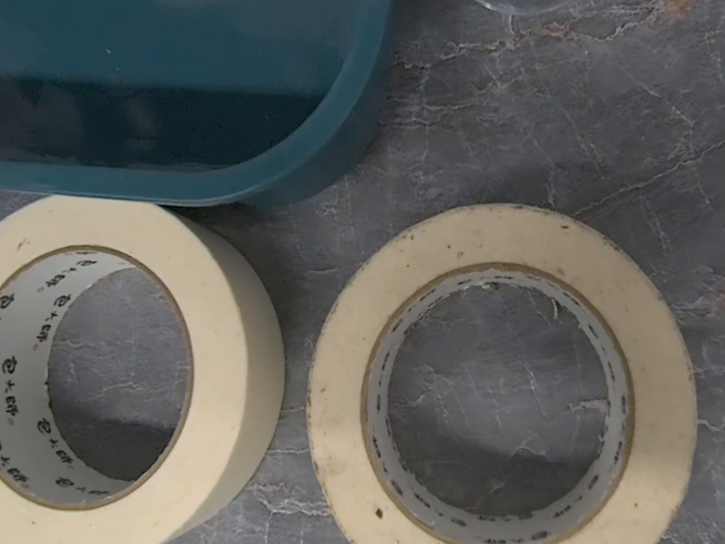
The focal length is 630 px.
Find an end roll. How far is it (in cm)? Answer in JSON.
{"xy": [505, 245], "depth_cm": 19.1}
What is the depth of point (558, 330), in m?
0.223
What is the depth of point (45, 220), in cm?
21.1
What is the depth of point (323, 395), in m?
0.194
